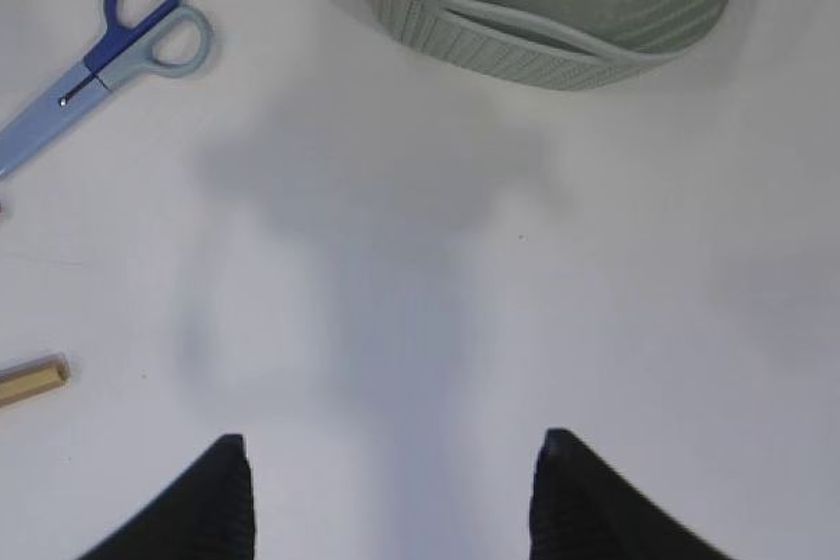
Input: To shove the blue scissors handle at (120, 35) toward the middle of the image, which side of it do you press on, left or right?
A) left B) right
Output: A
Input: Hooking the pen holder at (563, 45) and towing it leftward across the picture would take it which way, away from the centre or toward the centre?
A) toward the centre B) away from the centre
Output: A
